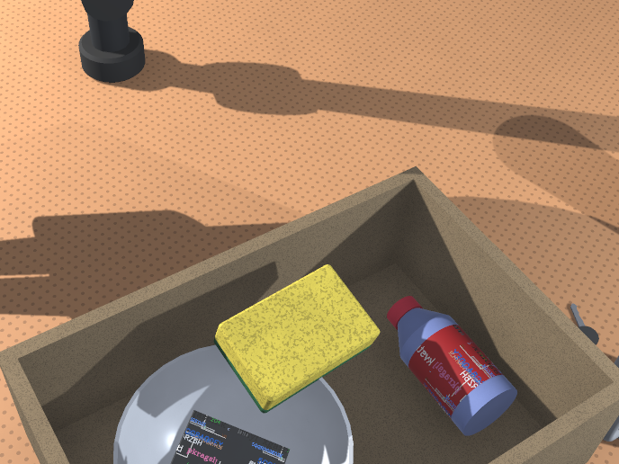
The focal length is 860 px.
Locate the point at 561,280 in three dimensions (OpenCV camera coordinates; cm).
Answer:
(24.6, 4.7, 83.9)

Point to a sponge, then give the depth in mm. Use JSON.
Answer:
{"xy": [295, 337], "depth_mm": 653}

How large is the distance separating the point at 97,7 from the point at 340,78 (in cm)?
29.1

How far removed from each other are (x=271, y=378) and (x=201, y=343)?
0.120 metres

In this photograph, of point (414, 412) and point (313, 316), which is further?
point (414, 412)

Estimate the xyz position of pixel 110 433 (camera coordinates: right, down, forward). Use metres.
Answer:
(-0.162, 0.165, 0.700)

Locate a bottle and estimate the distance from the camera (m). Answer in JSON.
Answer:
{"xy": [451, 366], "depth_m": 0.700}

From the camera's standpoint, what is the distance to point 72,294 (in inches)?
31.17

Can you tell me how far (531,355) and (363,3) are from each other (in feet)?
1.955

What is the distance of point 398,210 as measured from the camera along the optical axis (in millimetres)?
770

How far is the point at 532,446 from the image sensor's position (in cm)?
58.7

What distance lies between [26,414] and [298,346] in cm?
19.9

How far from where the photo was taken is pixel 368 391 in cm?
74.1

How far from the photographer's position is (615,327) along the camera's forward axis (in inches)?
31.72

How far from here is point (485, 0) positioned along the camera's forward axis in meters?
1.148

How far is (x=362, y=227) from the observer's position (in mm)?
753

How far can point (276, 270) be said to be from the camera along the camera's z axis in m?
0.722

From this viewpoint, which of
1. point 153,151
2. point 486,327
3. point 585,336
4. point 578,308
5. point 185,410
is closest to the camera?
point 585,336

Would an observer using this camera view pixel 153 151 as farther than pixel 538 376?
Yes
